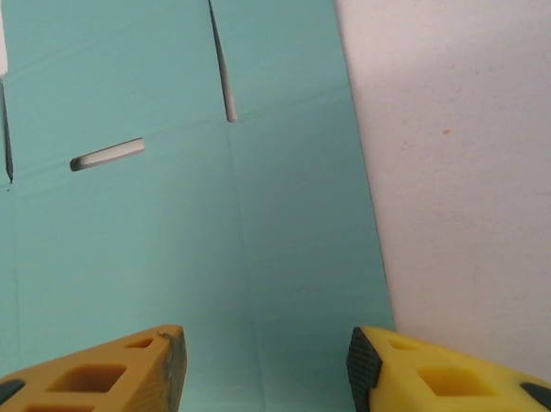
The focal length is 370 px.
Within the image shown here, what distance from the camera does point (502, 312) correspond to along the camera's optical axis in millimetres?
82

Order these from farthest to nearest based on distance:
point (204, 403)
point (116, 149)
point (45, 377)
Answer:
point (116, 149) > point (204, 403) > point (45, 377)

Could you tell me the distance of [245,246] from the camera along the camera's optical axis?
0.106m

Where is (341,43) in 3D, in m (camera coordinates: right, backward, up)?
(0.018, -0.102, 0.045)

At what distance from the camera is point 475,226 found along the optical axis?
0.282 ft

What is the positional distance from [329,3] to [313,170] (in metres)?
0.049

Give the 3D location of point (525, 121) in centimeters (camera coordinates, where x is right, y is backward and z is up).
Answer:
(5.7, -8.4, 1.9)

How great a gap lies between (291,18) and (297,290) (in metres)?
0.078

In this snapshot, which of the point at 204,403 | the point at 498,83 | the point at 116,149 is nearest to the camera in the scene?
the point at 498,83

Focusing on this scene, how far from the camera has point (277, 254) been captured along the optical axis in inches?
4.01

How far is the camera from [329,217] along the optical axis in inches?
3.81

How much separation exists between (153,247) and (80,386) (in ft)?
0.171

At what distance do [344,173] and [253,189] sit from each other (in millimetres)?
27

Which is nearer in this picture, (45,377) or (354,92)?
(45,377)

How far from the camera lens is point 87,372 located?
0.235 ft

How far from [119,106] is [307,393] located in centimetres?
11.2

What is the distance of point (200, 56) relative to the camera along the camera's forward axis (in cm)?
11.8

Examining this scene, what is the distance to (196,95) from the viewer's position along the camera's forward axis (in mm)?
118

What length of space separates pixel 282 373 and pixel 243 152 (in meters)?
0.063

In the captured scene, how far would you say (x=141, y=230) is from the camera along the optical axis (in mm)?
121

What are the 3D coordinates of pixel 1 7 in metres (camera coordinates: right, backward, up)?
(-0.130, -0.170, 0.094)

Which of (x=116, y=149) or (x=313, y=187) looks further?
(x=116, y=149)

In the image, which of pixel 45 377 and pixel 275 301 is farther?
pixel 275 301
